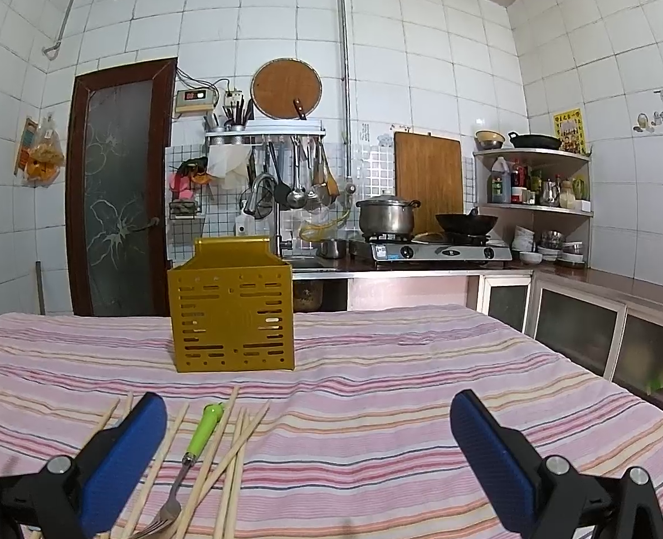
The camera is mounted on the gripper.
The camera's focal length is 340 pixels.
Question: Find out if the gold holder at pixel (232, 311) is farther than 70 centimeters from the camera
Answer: No

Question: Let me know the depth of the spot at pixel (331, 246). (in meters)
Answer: 1.701

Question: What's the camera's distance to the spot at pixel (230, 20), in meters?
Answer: 1.531

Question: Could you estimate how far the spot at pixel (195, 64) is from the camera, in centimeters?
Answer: 153.3

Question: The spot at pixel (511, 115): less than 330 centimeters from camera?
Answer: Yes

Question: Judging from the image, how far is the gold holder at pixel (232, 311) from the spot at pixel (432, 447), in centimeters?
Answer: 27.2

